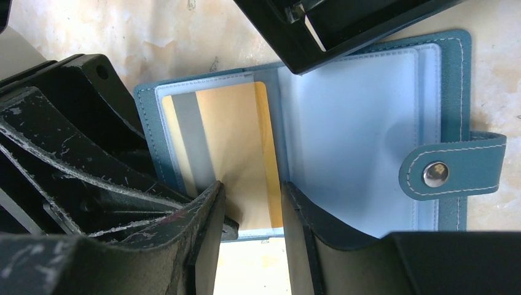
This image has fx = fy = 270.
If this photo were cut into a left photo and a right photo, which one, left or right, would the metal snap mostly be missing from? Left.
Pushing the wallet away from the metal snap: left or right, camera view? Left.
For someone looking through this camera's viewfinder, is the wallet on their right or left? Right.
